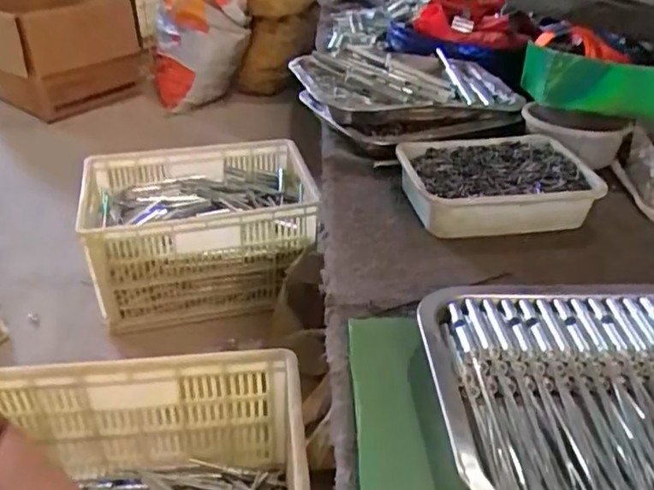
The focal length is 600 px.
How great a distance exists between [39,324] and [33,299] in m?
0.055

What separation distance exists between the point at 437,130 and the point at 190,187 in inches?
30.07

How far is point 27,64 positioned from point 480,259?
2.085 meters

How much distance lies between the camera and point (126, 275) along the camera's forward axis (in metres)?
1.142

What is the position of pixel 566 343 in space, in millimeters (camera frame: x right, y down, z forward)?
(155, 64, 390)

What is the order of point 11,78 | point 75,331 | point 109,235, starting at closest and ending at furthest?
point 109,235 < point 75,331 < point 11,78

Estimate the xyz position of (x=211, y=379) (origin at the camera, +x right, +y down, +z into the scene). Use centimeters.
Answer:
(-16.1, 18.8, 84.3)

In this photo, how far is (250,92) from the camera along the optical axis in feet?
8.937

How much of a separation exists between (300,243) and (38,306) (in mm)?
541

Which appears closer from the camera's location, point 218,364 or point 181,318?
point 218,364

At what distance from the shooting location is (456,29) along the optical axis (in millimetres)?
871

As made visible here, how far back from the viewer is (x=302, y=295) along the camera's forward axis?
48.69 inches

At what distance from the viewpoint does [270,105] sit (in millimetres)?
2643

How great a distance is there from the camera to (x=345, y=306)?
0.477 meters

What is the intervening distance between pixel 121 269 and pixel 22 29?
57.06 inches

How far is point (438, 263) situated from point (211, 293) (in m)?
0.799

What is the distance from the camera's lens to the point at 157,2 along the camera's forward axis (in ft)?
7.556

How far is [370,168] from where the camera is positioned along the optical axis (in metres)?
0.652

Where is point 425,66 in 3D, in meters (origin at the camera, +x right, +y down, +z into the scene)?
(0.131, -0.239, 0.807)

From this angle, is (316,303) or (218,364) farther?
(316,303)

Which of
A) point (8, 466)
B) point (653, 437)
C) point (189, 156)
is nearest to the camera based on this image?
point (8, 466)

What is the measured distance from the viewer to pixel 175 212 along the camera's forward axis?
121.6 cm

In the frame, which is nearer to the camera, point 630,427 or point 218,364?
point 630,427
